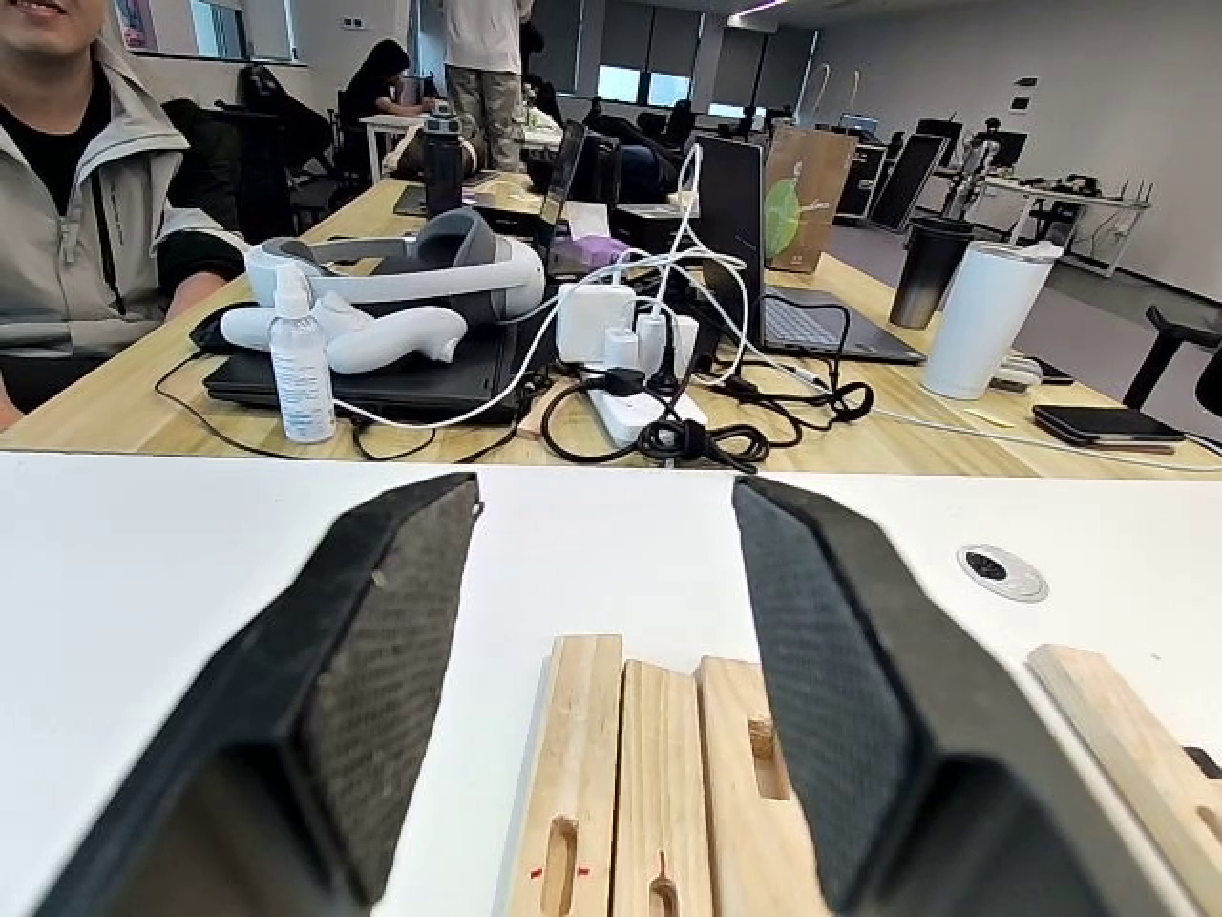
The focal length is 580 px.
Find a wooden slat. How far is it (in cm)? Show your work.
Location: (659, 822)
Edge pixels: (619, 789), (703, 789)
Span in pixels = 703 - 619 = 84 px
Physical span ≈ 3.4 cm
Distance = focal length × physical span / span in pixels = 580 × 3.4 / 84 = 23.5 cm
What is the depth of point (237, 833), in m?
0.049
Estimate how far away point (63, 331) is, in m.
0.745
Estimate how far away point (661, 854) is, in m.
0.210
